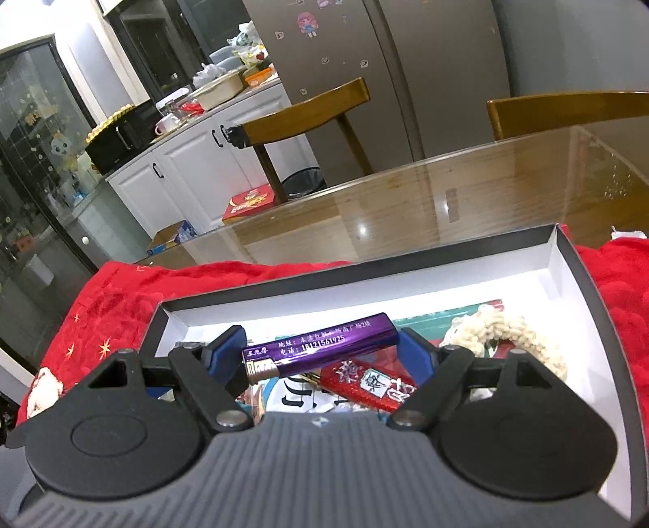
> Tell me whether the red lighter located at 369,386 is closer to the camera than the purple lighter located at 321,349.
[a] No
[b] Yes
a
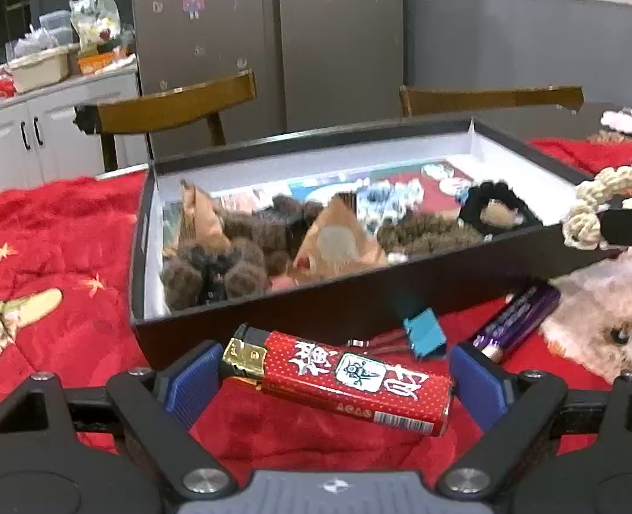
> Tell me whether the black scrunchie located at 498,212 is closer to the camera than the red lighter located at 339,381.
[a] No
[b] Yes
a
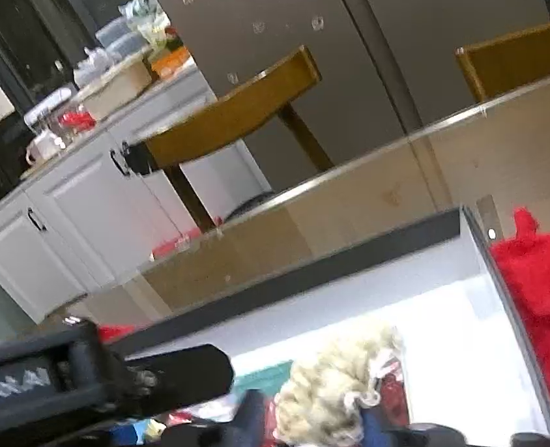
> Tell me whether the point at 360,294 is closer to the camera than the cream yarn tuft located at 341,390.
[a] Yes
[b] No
b
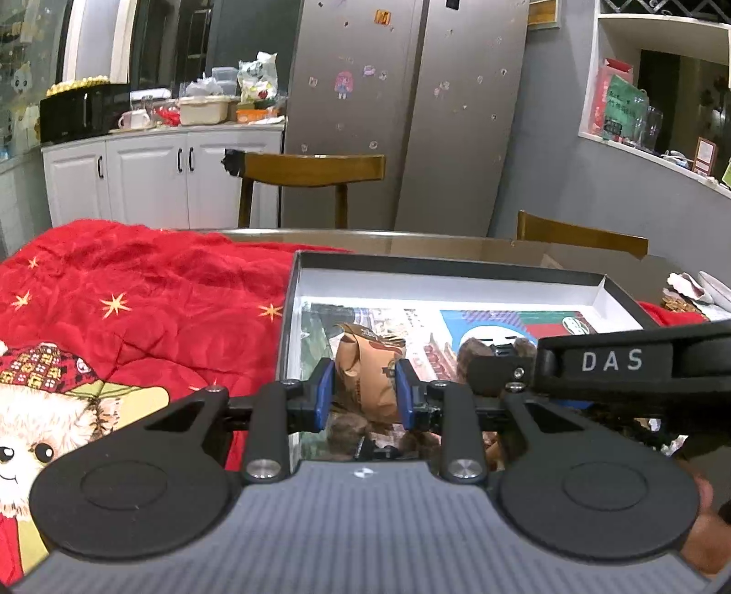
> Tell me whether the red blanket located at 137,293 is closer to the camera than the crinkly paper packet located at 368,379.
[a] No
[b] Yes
a
